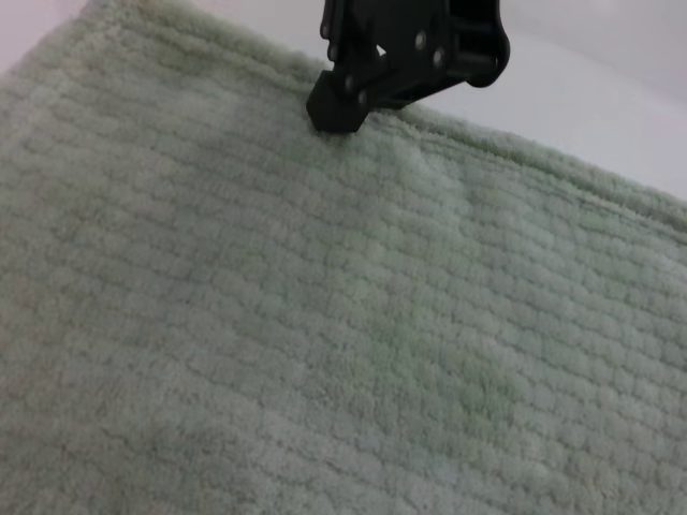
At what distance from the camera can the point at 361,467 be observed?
19.6 cm

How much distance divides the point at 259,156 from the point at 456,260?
8.4 centimetres

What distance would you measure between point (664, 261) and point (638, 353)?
4.6 cm

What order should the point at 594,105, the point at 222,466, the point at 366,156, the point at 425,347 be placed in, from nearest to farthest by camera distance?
the point at 222,466 < the point at 425,347 < the point at 366,156 < the point at 594,105

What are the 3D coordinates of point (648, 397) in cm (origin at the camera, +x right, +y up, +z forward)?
(10.7, -4.7, 22.6)

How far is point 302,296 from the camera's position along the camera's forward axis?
0.222m

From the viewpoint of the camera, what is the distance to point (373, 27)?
20.4 centimetres

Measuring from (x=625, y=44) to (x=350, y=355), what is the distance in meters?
0.236

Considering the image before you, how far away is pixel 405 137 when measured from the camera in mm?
268

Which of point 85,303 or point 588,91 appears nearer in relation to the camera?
point 85,303

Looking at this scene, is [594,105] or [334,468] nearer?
[334,468]

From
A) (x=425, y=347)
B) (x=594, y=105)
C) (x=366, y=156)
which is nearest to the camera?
(x=425, y=347)

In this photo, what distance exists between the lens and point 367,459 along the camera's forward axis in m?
0.198

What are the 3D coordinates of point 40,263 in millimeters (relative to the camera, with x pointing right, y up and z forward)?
(-95, -1, 211)

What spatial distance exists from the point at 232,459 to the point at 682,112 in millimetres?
266

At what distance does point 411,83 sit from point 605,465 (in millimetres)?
135

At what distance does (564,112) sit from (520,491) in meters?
0.179

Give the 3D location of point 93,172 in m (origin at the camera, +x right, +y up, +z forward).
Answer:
(-0.085, 0.031, 0.232)

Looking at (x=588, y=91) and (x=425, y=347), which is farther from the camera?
(x=588, y=91)

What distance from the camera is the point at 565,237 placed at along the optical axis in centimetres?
25.6

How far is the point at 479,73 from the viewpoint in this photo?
18.4cm

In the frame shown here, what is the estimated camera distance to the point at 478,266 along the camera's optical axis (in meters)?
0.241

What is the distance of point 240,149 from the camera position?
9.80 inches
